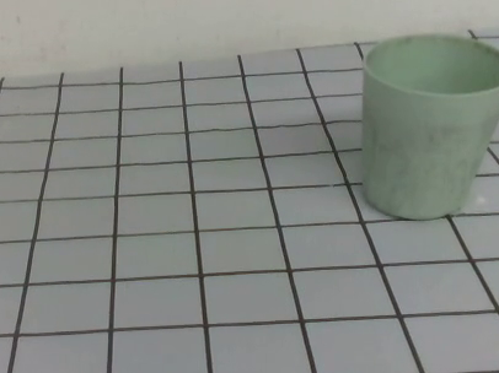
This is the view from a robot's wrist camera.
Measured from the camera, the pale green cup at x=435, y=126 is 36.6 cm away.
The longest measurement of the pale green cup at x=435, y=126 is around 10.0 cm.
